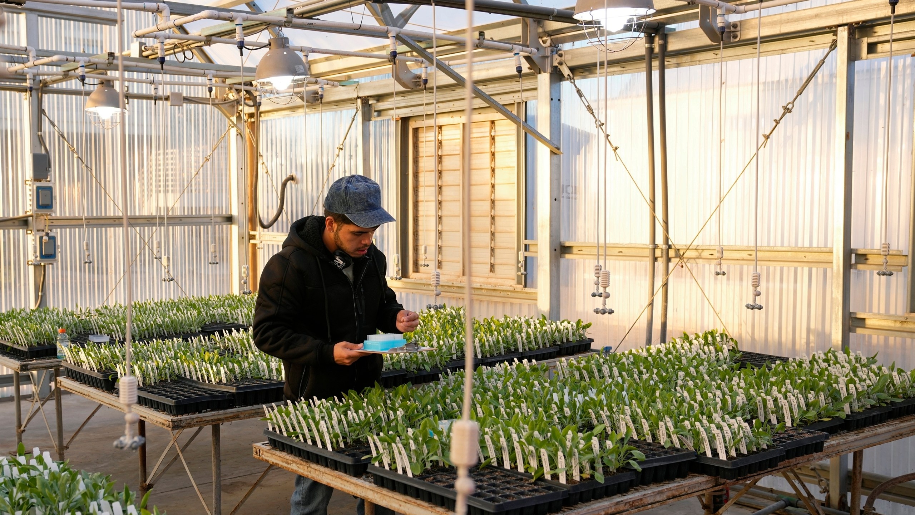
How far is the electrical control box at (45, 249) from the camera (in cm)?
798.0
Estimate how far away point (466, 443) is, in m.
1.260
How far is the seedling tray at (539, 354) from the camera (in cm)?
530.5
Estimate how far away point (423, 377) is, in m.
4.684
